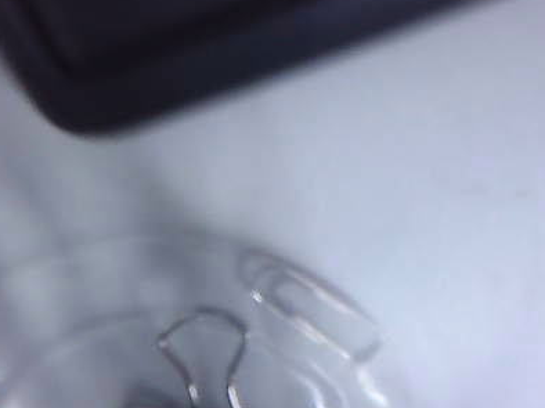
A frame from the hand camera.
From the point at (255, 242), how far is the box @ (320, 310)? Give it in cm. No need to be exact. I'd say 2 cm.
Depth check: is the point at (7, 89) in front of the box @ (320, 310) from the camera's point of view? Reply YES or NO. YES.
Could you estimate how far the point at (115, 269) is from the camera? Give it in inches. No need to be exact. Approximately 4 in.
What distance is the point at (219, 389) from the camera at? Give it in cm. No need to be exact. Roughly 11 cm from the viewpoint.
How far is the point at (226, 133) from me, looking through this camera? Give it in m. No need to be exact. Roughly 0.09 m from the viewpoint.
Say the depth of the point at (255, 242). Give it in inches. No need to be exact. The point at (255, 242) sits about 4 in away.
